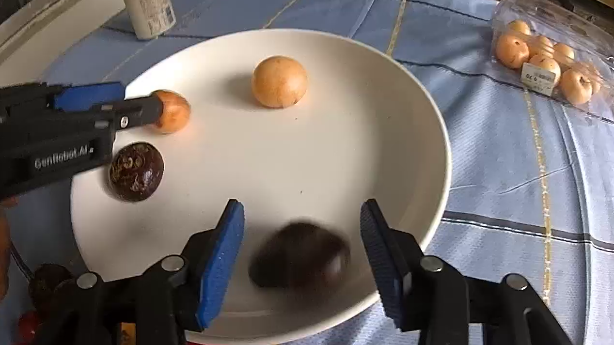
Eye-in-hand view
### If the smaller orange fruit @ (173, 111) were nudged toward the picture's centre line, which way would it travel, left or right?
Right.

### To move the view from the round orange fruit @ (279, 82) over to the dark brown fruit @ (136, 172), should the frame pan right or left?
Left.

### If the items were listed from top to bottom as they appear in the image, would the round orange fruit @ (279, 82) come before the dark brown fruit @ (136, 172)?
Yes.

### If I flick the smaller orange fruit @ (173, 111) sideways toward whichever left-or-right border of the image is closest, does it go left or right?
Left.

